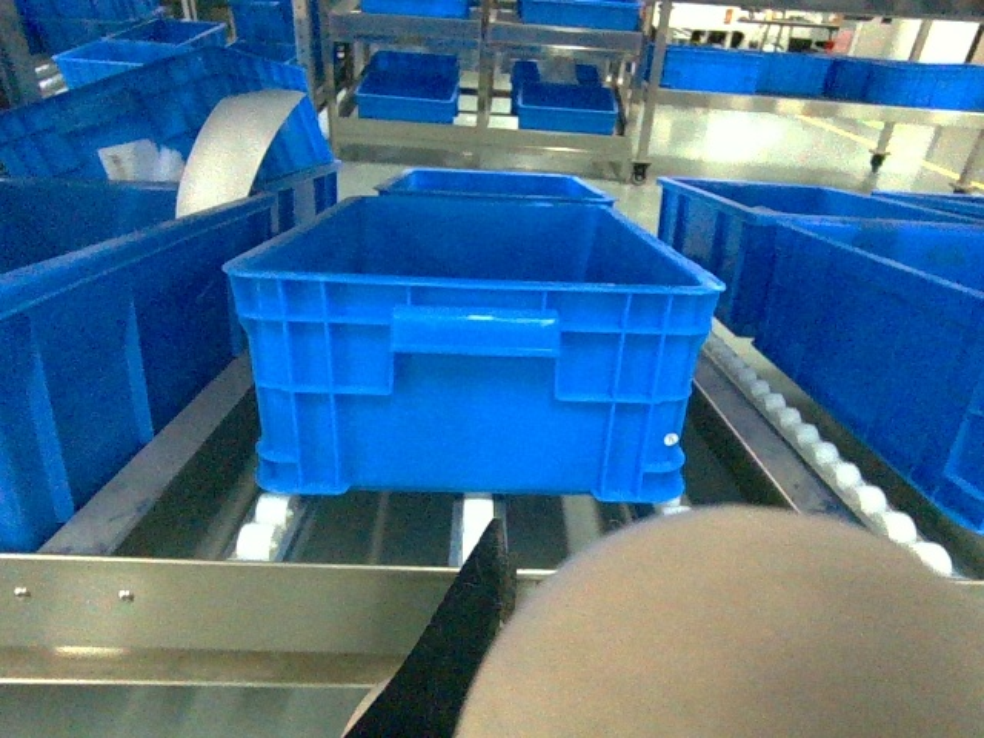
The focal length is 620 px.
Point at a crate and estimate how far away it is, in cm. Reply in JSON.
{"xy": [469, 340], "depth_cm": 37.1}
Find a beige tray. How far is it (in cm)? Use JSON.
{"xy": [738, 631], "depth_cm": 6.1}
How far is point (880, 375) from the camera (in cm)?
54.3
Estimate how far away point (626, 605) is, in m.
0.065
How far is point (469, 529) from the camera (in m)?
0.424
